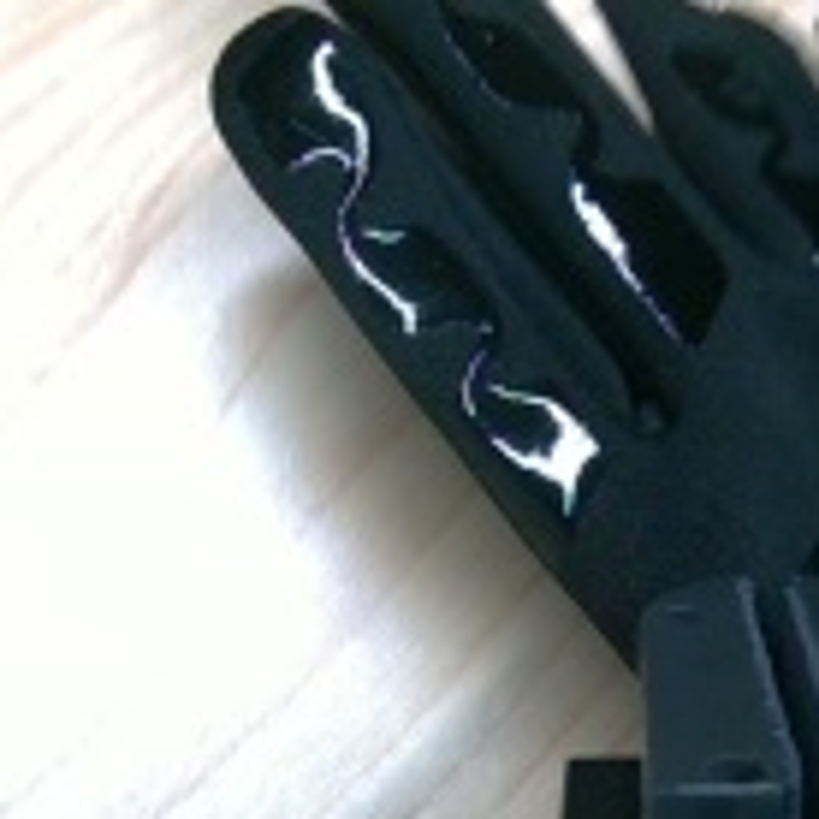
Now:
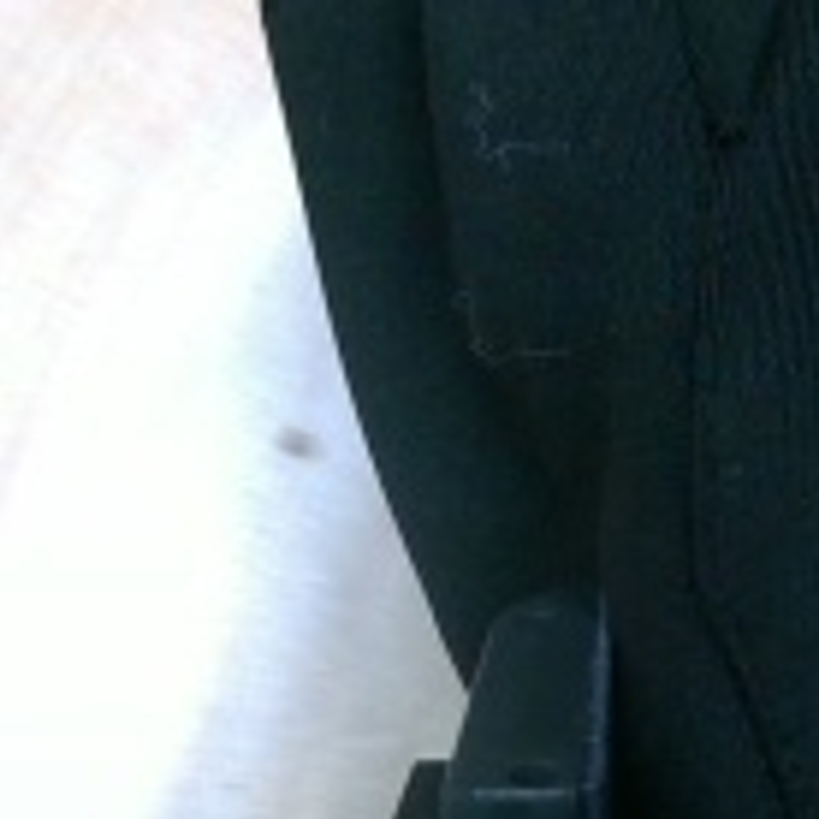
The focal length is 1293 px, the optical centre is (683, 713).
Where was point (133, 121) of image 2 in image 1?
out of view
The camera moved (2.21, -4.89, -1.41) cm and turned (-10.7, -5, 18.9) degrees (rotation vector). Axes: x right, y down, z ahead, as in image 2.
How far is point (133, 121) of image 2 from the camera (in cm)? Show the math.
Match in image 1: out of view, so can't triangulate
Estimated depth ≈ 16.2 cm
